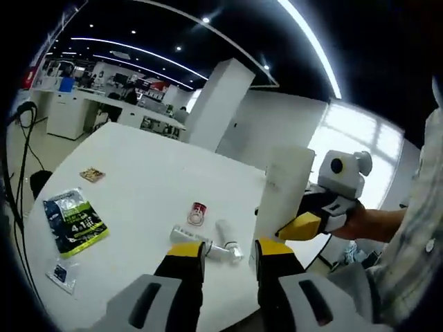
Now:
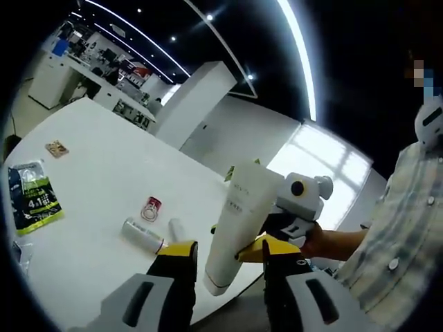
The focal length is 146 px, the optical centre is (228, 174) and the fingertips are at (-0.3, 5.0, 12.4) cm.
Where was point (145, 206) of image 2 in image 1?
[190, 212]
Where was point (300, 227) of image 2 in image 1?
[341, 205]
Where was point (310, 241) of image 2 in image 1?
[351, 220]
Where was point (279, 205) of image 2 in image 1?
[321, 184]
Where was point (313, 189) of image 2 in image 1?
[353, 165]
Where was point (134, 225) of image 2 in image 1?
[182, 232]
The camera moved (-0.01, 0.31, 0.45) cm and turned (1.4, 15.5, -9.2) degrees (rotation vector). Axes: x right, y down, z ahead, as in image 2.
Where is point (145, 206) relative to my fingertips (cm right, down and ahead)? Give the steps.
Same point in image 1: (190, 212)
Lens distortion: too large to triangulate
Estimated depth ~ 30.4 cm
Right of the camera ~ -19.9 cm
Down from the camera ~ 7.6 cm
Offset = (right, down, depth) - fingertips = (-19.9, 7.6, 30.4) - (-0.3, 5.0, 12.4) = (-19.6, 2.6, 18.0) cm
Between the fingers? no
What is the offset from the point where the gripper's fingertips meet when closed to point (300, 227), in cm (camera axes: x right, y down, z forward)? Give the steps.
Same point in image 1: (341, 205)
Lens distortion: too large to triangulate
Estimated depth ~ 17.7 cm
Right of the camera ~ 10.1 cm
Down from the camera ~ 7.3 cm
Offset = (right, down, depth) - fingertips = (10.1, 7.3, 17.7) - (-0.3, 5.0, 12.4) = (10.4, 2.3, 5.3) cm
Between the fingers? no
